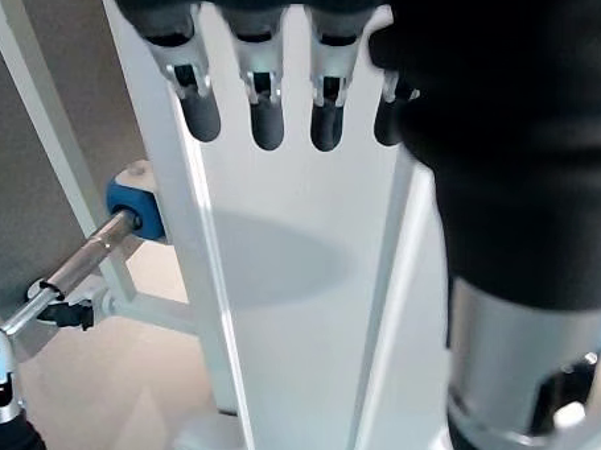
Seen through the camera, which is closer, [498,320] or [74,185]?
[498,320]

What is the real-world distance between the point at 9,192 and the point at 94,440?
1.688ft

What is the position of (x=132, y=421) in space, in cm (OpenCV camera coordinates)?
(-37.8, 44.3, 88.6)

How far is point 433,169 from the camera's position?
0.205ft

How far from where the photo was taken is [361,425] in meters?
0.312

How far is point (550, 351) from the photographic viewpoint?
0.063 meters

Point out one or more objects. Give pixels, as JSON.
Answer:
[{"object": "white frame rail", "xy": [288, 271]}]

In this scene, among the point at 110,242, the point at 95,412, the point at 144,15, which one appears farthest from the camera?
the point at 95,412

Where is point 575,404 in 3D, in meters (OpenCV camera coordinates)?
(0.050, 0.032, 0.069)

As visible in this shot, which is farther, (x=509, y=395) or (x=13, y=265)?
(x=13, y=265)

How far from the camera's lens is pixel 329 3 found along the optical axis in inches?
3.15

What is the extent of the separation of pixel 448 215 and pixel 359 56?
0.136m

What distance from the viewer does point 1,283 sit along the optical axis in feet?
1.921

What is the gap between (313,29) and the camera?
14.0 cm

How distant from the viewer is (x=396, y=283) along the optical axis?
22.8 cm

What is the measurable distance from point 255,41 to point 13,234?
60.2cm

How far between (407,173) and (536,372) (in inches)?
5.45

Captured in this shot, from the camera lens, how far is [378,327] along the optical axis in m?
0.253
